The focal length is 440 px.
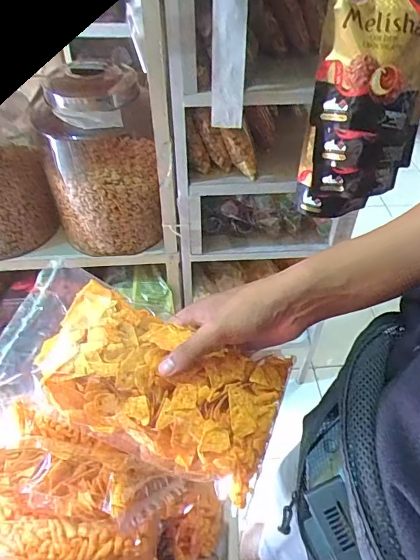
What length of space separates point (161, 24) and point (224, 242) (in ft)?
1.747

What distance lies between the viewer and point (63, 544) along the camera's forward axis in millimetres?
456

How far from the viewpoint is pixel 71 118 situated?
788 millimetres

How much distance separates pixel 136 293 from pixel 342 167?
54.5 cm

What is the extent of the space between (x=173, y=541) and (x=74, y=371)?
0.390m

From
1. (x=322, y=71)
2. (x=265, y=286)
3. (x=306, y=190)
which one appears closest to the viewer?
(x=265, y=286)

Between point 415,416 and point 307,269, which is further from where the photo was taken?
point 307,269

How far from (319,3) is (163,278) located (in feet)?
2.126

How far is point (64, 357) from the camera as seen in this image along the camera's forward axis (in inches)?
14.68

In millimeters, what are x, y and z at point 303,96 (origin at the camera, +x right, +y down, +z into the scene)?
(162, -317, 759)

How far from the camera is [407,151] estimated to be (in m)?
0.729

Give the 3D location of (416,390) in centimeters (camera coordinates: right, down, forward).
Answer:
(13.6, 7.3, 29.0)

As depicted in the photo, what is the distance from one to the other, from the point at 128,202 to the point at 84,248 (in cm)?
16.8

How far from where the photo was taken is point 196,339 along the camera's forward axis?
35.0 cm

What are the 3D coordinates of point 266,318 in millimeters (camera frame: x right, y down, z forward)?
(45, 31, 353)

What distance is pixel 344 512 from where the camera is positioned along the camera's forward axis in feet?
1.056

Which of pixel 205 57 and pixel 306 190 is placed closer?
pixel 205 57

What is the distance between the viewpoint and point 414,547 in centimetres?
25.7

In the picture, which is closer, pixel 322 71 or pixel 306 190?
pixel 322 71

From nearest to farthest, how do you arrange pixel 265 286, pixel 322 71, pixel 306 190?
pixel 265 286, pixel 322 71, pixel 306 190

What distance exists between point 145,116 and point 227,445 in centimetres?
74.9

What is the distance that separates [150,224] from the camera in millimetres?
992

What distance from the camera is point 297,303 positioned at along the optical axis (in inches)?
14.02
